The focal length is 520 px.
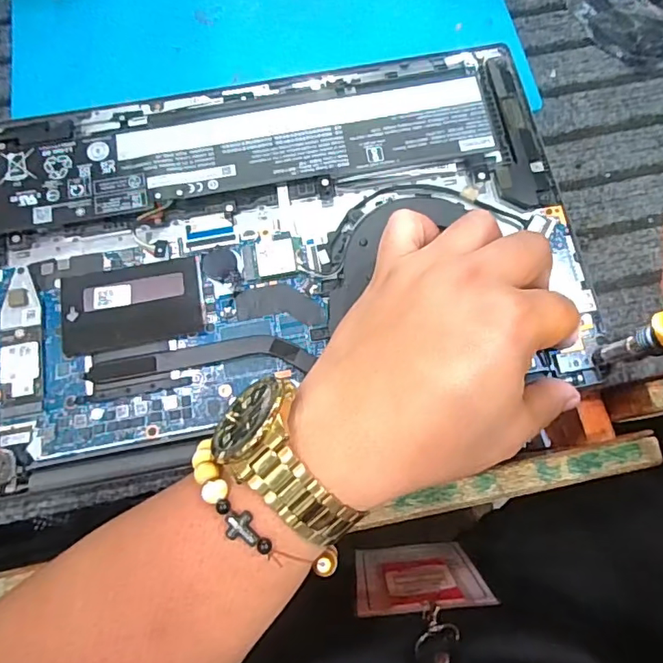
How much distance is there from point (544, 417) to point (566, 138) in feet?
0.653

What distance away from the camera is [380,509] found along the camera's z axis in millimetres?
284

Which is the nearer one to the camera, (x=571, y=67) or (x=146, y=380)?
(x=146, y=380)

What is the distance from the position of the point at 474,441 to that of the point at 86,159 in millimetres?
283

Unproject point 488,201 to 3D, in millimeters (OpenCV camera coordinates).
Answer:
(97, -80, 309)

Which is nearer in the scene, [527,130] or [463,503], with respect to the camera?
[463,503]

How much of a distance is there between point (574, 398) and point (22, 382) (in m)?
0.295

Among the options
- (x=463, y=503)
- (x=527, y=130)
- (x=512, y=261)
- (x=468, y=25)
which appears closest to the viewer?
(x=512, y=261)

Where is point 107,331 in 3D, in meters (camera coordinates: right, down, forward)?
(-0.125, -0.001, 0.299)

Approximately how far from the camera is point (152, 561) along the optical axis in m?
0.214

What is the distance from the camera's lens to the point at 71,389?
293mm

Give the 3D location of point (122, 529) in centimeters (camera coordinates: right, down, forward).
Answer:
(-9.0, 8.5, 23.2)

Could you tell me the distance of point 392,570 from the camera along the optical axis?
16.49 inches

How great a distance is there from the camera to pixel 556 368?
282mm

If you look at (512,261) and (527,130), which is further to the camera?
(527,130)

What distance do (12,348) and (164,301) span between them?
8.5cm

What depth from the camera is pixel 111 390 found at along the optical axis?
0.292 m

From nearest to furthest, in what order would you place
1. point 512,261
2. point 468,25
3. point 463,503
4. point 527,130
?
point 512,261
point 463,503
point 527,130
point 468,25

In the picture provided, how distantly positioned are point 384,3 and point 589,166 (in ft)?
0.619

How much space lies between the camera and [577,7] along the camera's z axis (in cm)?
35.5

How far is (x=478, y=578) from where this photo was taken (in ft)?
1.265

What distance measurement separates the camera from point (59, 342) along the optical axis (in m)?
0.299

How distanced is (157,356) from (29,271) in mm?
96
